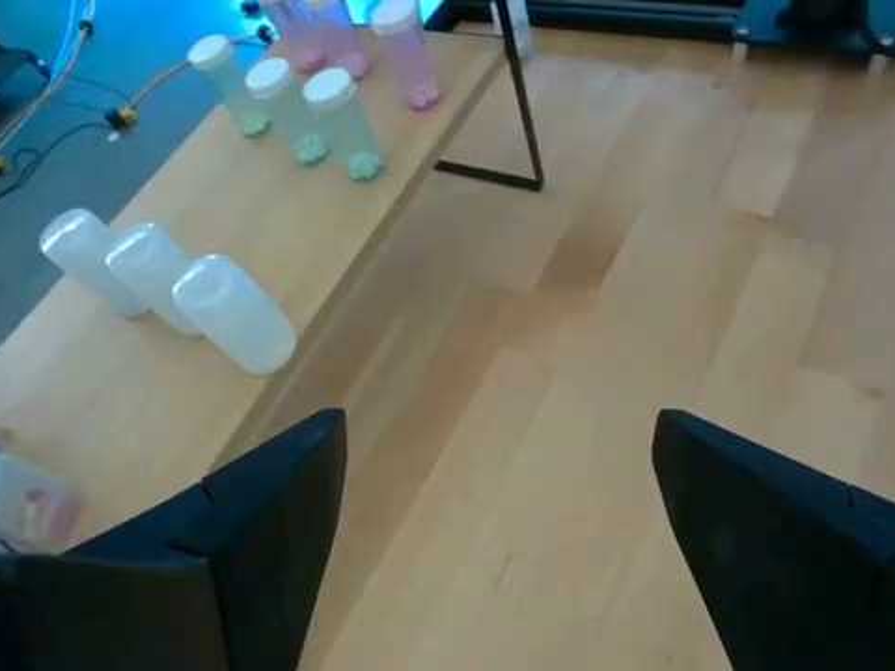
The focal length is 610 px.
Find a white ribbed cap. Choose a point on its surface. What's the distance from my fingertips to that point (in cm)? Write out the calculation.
Where the fingertips would meet: at (499, 447), depth ~ 11.0 cm
White ribbed cap: at (211, 53), depth ~ 37.0 cm
Forward = object depth - fingertip depth = 37.0 - 11.0 = 26.0 cm
Right of the fingertips ~ -15.3 cm
Down from the fingertips ~ -19.7 cm
Total distance = sqrt(forward**2 + right**2 + down**2) = sqrt(26.0**2 + (-15.3)**2 + (-19.7)**2) = 36.0 cm
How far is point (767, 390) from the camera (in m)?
0.39
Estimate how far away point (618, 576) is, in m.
0.35
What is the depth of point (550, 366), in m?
0.43
